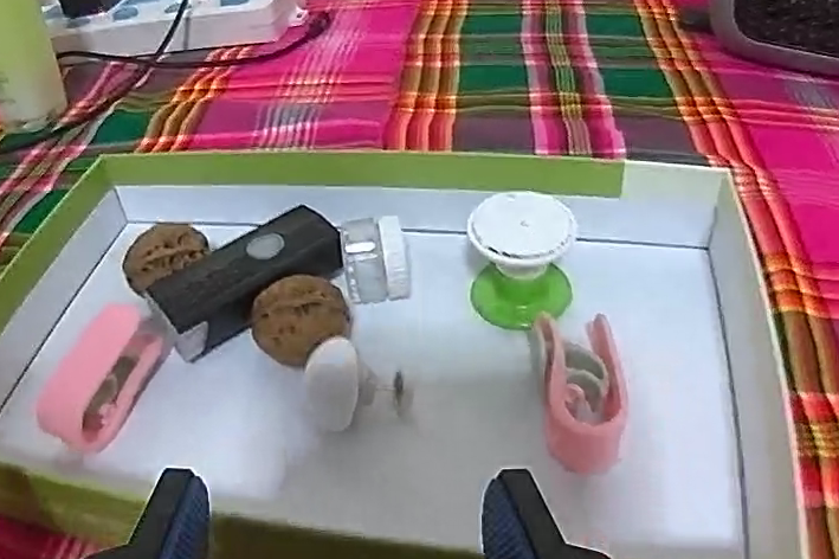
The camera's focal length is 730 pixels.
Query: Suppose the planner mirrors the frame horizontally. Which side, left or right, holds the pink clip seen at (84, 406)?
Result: right
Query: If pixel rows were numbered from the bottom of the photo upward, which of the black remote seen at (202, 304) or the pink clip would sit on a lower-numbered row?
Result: the pink clip
